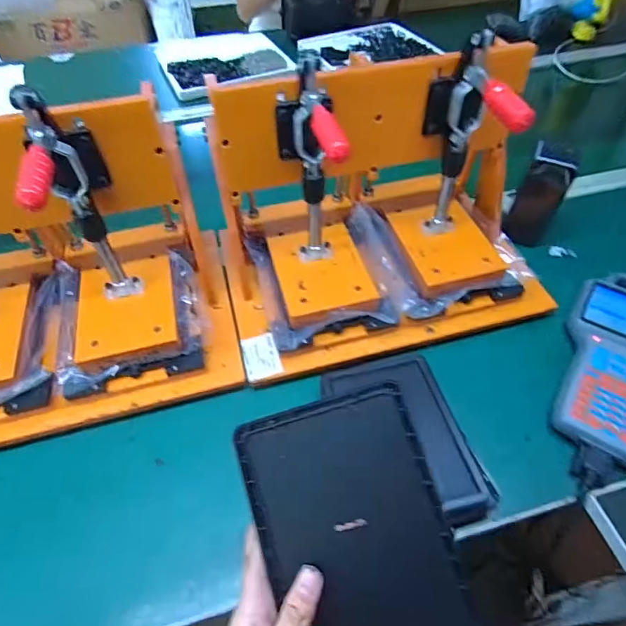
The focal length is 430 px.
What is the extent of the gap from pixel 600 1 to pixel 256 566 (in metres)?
1.349

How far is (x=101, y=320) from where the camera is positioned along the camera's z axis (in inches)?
18.49

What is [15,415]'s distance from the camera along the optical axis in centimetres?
44.1

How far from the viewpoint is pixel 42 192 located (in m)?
0.305

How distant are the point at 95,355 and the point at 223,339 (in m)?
0.133

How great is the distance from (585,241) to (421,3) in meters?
1.003

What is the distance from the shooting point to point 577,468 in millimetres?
412

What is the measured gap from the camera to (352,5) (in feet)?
3.537

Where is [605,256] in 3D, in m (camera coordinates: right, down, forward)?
(0.408, -0.078, 0.602)

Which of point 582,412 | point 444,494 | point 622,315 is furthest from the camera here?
point 622,315

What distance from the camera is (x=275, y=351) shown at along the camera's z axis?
1.607 feet

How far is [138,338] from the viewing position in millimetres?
457

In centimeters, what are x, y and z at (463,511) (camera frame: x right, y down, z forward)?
(13.1, 17.3, 37.5)

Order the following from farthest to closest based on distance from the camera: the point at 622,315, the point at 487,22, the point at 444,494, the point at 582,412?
the point at 487,22
the point at 622,315
the point at 582,412
the point at 444,494

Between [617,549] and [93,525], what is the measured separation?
1.643 feet

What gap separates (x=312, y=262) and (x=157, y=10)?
7.421 ft

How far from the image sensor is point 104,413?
1.497 ft

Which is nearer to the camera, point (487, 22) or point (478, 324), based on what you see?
point (478, 324)

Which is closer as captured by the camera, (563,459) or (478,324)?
(563,459)

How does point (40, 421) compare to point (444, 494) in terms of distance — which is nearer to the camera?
point (444, 494)

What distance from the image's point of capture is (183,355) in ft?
1.540

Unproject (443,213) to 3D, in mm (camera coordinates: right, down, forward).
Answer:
(158, -120, 523)

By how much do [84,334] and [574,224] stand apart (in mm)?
666
